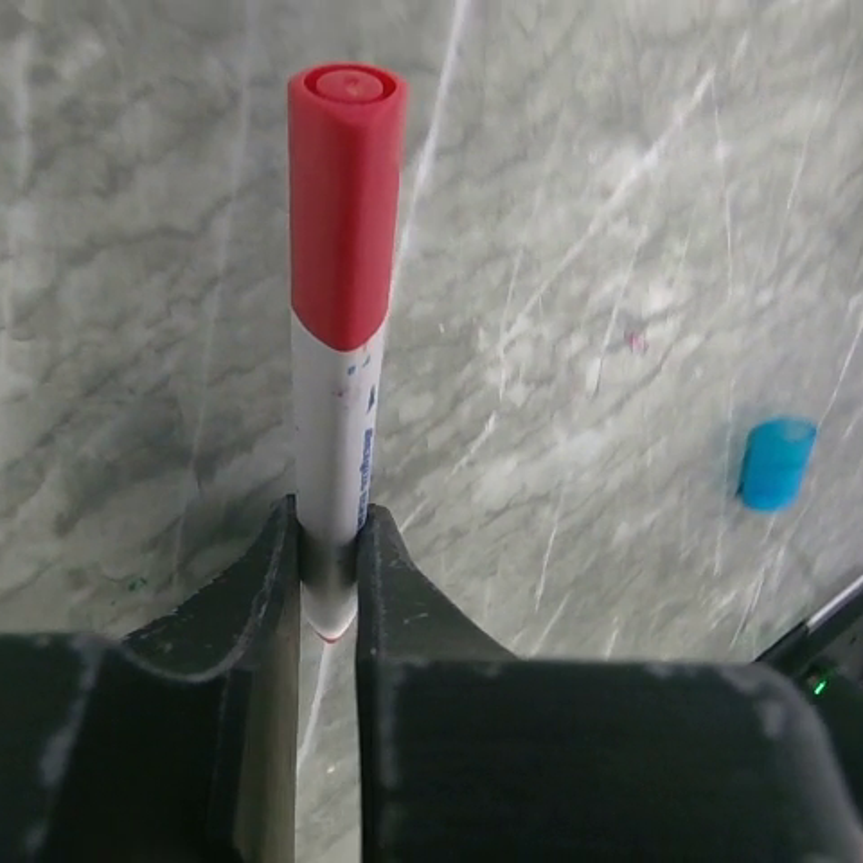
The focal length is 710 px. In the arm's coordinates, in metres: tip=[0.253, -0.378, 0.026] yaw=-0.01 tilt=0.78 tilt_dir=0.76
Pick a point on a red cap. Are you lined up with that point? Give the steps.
Red cap: pixel (344, 106)
Going straight down, the gripper lands at: (312, 499)
Gap right in the image: about -0.029 m (measured in the arm's xy plane; from this camera angle, the point appears right of the landing spot)
Gap up in the image: about 0.076 m
Image right, in the arm's axes = (cos(yaw), sin(yaw)) = (cos(-0.01), sin(-0.01)) = (1.000, -0.010)
Image up, in the arm's axes = (-sin(yaw), cos(yaw)) = (0.010, 1.000)
Move = gap right * image right + gap up * image up = -0.029 * (1.000, -0.010) + 0.076 * (0.010, 1.000) = (-0.028, 0.076) m
Target = tip + move = (0.253, -0.378) + (-0.028, 0.076) = (0.225, -0.302) m
Distance to move = sqrt((-0.028)^2 + 0.076^2) = 0.081 m
Lined up (within 0.02 m)? 0.081 >= 0.02, so no
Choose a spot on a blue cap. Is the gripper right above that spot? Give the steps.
Blue cap: pixel (779, 444)
Going straight down, the gripper lands at: (312, 499)
Gap right in the image: about 0.185 m
Gap up in the image: about -0.022 m (measured in the arm's xy plane; from this camera angle, the point appears above the landing spot)
Image right, in the arm's axes = (cos(yaw), sin(yaw)) = (cos(-0.01), sin(-0.01)) = (1.000, -0.010)
Image up, in the arm's axes = (-sin(yaw), cos(yaw)) = (0.010, 1.000)
Move = gap right * image right + gap up * image up = 0.185 * (1.000, -0.010) + (-0.022) * (0.010, 1.000) = (0.185, -0.024) m
Target = tip + move = (0.253, -0.378) + (0.185, -0.024) = (0.438, -0.402) m
Distance to move = sqrt(0.185^2 + (-0.024)^2) = 0.187 m
Lined up (within 0.02 m)? 0.187 >= 0.02, so no
